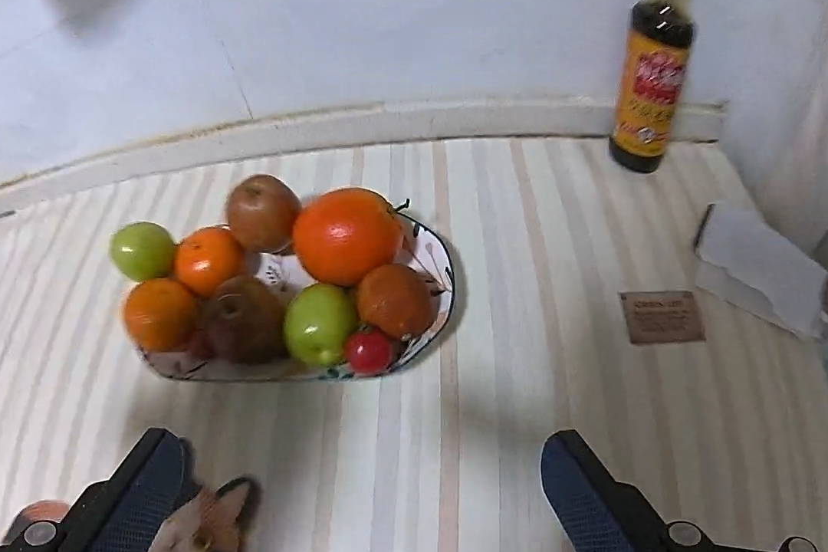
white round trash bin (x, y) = not visible
counter pixel = (518, 395)
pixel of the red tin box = no red tin box visible
sauce bottle (x, y) = (655, 71)
